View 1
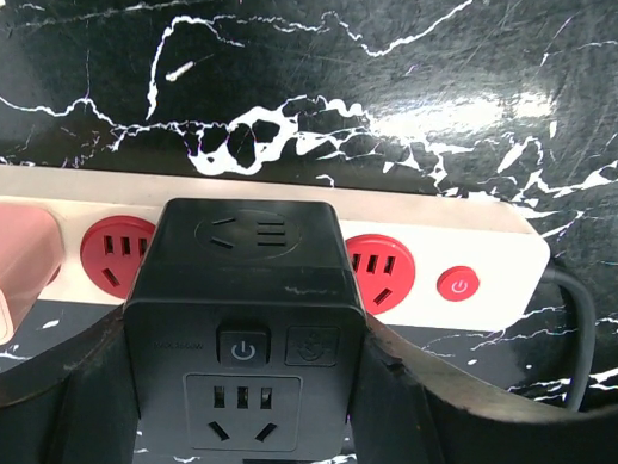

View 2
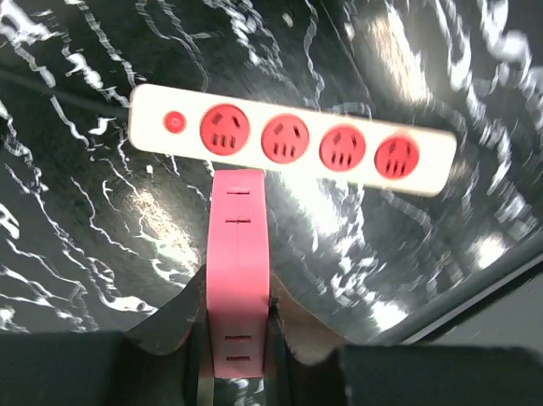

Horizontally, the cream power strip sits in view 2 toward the left.
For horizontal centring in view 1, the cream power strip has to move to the left.
